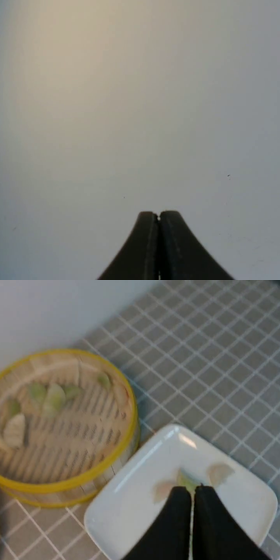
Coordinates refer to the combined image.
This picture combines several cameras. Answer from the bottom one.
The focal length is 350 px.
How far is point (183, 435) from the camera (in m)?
0.61
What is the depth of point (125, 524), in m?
0.54
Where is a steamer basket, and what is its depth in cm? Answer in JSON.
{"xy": [52, 482], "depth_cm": 54.3}
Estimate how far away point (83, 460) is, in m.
0.57
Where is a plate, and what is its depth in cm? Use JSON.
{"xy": [121, 513], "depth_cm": 54.6}
